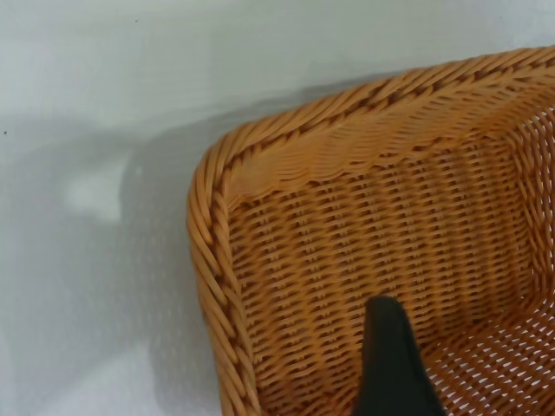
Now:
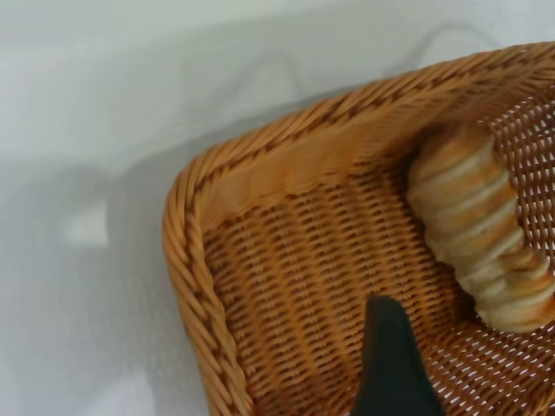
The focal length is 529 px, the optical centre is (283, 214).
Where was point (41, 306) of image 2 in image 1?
[48, 276]
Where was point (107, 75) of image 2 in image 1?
[134, 41]
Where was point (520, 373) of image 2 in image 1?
[532, 384]
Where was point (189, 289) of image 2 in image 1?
[211, 272]
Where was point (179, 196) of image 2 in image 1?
[208, 173]
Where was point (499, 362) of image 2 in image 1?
[511, 371]
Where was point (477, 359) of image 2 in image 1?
[488, 365]
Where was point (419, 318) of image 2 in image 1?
[432, 319]
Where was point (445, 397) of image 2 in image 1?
[454, 402]
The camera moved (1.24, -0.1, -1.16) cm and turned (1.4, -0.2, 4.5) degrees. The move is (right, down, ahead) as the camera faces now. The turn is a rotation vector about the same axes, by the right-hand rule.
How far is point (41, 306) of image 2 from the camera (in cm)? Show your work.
Match in image 1: (48, 276)
Lens distortion: small
With the camera's turn undone = (48, 276) rotated by (-1.4, 0.2, -4.5) degrees = (55, 307)
Parallax in x = 55 − 41 = 14 px
Pixels from centre = 55 − 283 = -228 px
Depth = (focal length × move right − pixels from centre × move ahead) / parallax = (529 × 1.24 − (-228) × (-1.16)) / 14 = (655.96 − 264.48) / 14 = 391.48 / 14 = 28.0 cm
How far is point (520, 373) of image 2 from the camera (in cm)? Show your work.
Match in image 1: (532, 384)
Lens distortion: small
With the camera's turn undone = (532, 384) rotated by (-1.4, 0.2, -4.5) degrees = (549, 378)
Parallax in x = 549 − 520 = 29 px
Pixels from centre = 549 − 283 = 266 px
Depth = (focal length × move right − pixels from centre × move ahead) / parallax = (529 × 1.24 − 266 × (-1.16)) / 29 = (655.96 − (-308.56)) / 29 = 964.52 / 29 = 33.3 cm
